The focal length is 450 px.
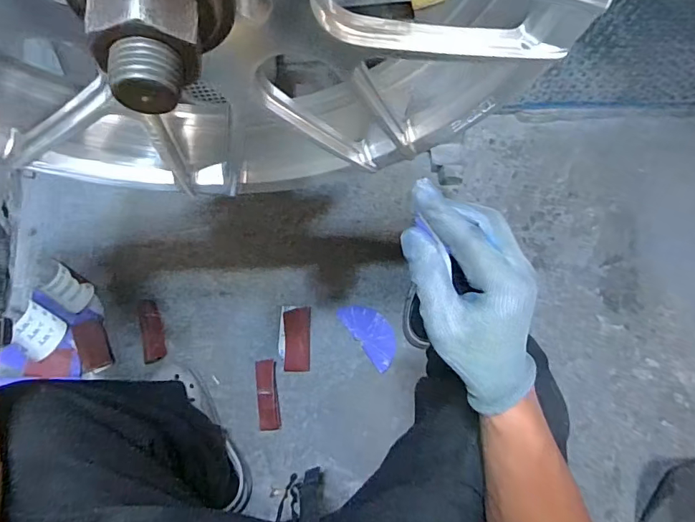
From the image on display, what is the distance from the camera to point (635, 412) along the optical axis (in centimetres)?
85.2

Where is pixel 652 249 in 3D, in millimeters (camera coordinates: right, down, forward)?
(632, -23, 929)

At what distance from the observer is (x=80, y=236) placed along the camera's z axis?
2.875 feet

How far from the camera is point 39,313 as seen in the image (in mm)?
827

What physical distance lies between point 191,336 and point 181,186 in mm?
447

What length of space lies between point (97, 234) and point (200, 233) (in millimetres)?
194

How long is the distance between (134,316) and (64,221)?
0.796ft

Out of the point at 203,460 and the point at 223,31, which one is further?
the point at 203,460

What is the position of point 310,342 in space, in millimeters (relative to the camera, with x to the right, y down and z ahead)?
(-71, 157, 864)

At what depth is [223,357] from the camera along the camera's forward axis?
2.777 ft

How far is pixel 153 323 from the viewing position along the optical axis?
2.784 ft

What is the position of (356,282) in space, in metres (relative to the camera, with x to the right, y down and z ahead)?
(0.018, 0.044, 0.903)

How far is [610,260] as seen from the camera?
93.4 cm

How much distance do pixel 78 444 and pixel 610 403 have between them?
2.884 feet

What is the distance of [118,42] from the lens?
22.9cm

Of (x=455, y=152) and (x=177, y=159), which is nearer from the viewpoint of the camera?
(x=177, y=159)

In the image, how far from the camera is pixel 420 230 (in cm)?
32.9

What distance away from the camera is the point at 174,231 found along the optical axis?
2.929 feet

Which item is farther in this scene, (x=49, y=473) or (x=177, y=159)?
(x=177, y=159)

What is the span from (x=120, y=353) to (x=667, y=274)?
3.571ft

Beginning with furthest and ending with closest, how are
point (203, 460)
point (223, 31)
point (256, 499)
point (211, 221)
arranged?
point (211, 221), point (256, 499), point (203, 460), point (223, 31)

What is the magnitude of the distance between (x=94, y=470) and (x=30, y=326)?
544 millimetres

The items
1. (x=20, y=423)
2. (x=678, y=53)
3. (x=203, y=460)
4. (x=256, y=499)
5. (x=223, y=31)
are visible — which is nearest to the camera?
(x=223, y=31)
